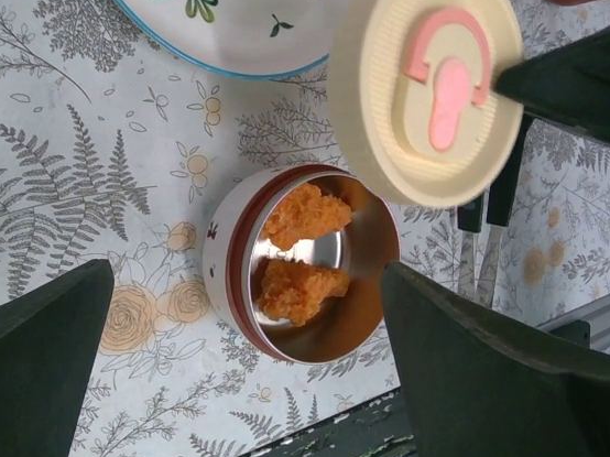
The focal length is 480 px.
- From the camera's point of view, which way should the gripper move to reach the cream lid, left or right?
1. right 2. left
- 1.
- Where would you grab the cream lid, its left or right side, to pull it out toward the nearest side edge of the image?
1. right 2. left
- 1.
